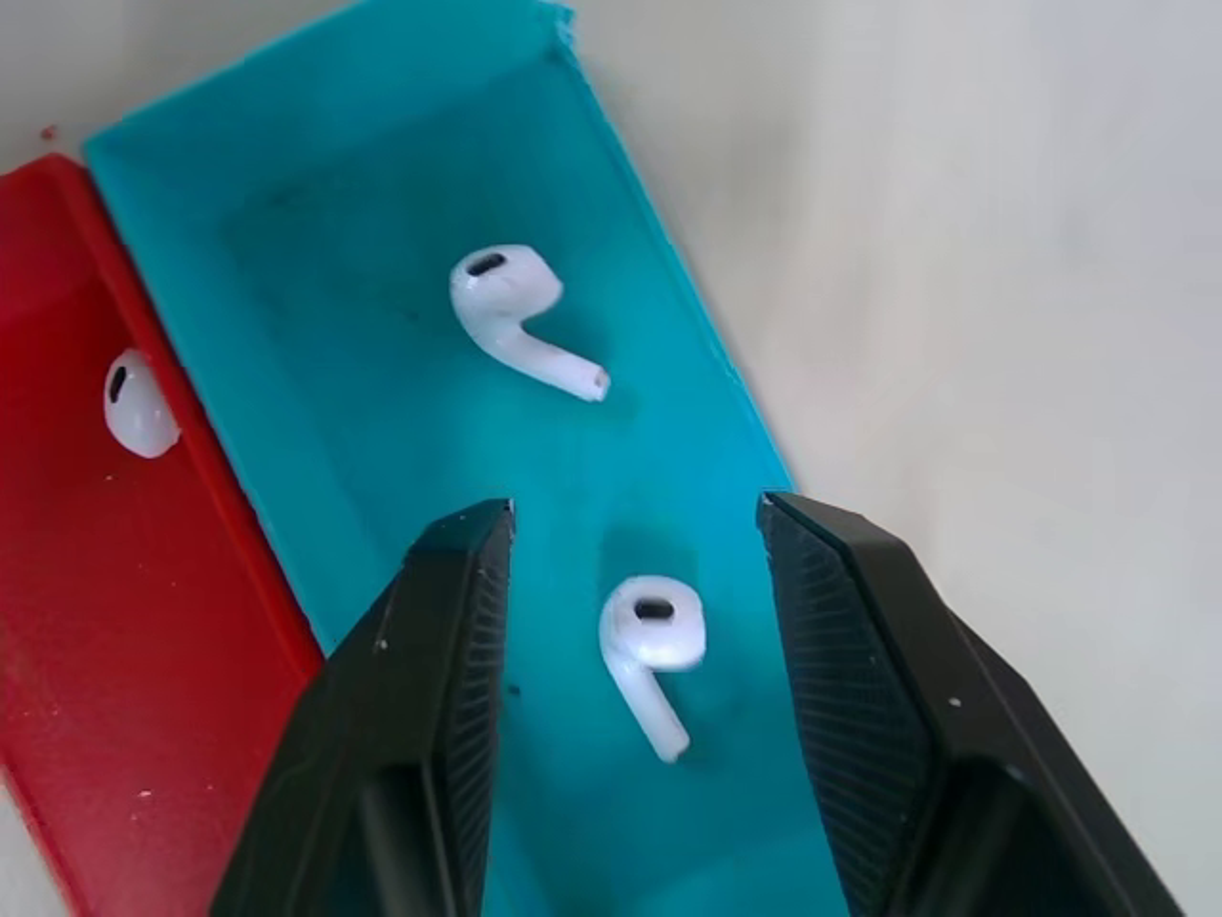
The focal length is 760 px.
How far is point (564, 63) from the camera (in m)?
0.150
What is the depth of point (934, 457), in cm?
15.6
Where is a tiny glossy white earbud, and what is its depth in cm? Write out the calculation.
Location: (125, 377)
Opposite edges: (112, 363), (156, 454)
Apparent span = √((156 - 112)² + (454 - 363)²) = 101 px
Physical span ≈ 2.0 cm
Distance = focal length · physical span / apparent span = 760 · 2.0 / 101 = 15.0 cm
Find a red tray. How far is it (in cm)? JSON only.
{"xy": [155, 784], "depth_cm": 15.1}
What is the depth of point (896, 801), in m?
0.062
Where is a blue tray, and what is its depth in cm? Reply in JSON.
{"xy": [350, 151], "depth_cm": 15.5}
